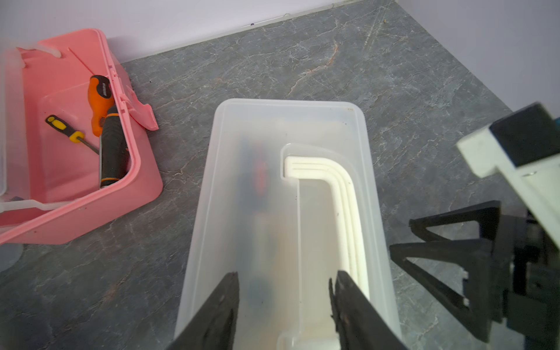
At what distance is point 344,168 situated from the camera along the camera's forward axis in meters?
0.152

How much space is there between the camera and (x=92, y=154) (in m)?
0.293

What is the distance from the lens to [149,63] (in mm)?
372

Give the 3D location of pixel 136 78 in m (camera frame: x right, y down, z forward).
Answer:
(-0.266, -0.159, 0.356)

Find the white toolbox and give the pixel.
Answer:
(272, 197)

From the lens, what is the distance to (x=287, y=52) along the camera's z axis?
0.401 m

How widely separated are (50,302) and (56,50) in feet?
1.067

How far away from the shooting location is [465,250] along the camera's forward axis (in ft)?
0.420

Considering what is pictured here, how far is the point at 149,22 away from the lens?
0.366m

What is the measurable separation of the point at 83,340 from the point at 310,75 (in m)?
0.470

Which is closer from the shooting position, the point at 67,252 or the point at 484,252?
the point at 484,252

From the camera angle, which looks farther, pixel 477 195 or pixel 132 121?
pixel 477 195

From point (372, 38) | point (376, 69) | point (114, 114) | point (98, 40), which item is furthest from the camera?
point (372, 38)

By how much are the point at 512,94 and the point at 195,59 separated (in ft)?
1.983

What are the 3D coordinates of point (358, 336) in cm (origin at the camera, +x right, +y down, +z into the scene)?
(2.6, 5.3, 6.8)

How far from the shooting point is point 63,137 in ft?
0.992

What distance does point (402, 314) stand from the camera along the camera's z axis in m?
0.233

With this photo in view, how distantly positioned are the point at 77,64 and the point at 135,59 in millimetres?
86
